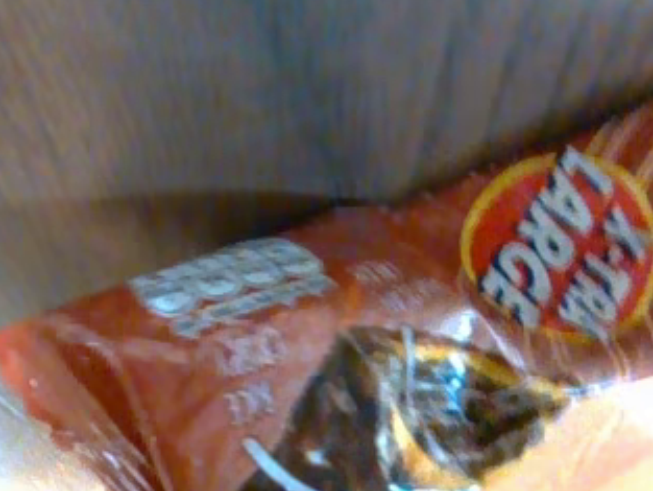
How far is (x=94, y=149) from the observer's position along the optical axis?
58mm

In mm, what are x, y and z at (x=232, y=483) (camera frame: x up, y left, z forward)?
(-24, 9, 65)

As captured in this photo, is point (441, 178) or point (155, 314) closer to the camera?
point (155, 314)

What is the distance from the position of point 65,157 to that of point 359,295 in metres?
0.036

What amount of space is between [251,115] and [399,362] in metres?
0.031

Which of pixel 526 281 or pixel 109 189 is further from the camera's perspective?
pixel 526 281

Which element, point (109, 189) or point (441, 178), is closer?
point (109, 189)

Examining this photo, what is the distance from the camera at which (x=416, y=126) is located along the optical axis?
0.085 m

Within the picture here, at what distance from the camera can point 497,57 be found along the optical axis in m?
0.085

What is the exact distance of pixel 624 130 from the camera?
104 millimetres

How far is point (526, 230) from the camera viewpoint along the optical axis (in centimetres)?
9.3

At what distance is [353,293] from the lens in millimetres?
77

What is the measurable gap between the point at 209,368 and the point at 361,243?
2.6 cm

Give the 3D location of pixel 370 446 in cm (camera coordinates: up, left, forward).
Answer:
(-2.2, -0.5, 7.3)

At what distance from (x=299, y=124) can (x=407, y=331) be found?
26mm

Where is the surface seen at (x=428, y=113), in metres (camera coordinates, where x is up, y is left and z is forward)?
(0.016, -0.012, 0.084)

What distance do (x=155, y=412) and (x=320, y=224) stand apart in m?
0.032

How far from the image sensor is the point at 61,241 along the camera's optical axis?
6.3cm

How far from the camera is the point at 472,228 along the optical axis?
0.091 meters

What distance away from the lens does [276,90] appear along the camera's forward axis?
6.7 centimetres
